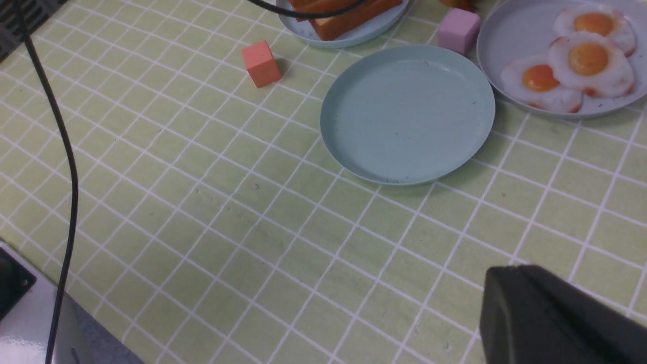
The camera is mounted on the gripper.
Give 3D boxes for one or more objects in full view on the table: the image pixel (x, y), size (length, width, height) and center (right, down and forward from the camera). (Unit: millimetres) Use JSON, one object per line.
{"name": "red block", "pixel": [260, 63], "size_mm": [39, 35, 35], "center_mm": [-76, -145, 580]}

